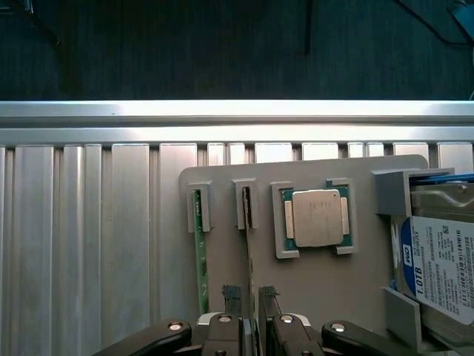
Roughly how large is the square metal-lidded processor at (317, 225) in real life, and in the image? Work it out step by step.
Actual span ≈ 4.4 cm
Edges: (315, 189), (319, 246)
Span in the image = sqrt((319 - 315)^2 + (246 - 189)^2) = 57 px
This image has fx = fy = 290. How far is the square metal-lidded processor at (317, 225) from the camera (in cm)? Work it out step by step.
Depth = focal length * actual span / span in the image = 290 * 4.4 / 57 = 22.4 cm
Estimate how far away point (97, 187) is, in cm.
24.1
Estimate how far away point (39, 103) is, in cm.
24.1
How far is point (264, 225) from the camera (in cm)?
23.5
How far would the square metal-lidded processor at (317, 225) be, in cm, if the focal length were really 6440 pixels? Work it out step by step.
Depth = focal length * actual span / span in the image = 6440 * 4.4 / 57 = 497.1 cm
